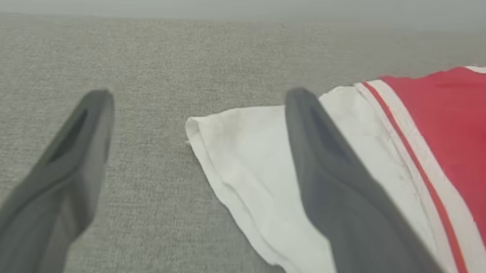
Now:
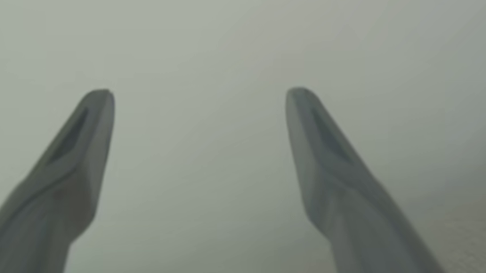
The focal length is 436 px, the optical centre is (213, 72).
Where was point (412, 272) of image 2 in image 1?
on the gripper
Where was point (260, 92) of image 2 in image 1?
out of view
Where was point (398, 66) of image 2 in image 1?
out of view
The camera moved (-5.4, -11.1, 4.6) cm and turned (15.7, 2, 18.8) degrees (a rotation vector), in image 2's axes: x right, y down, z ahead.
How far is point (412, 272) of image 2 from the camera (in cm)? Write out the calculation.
In image 1: it moves with the camera, so can't triangulate
Depth by eye ≈ 6.0 cm
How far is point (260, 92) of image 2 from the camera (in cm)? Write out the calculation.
In image 1: out of view, so can't triangulate
Depth by eye ≈ 49.1 cm
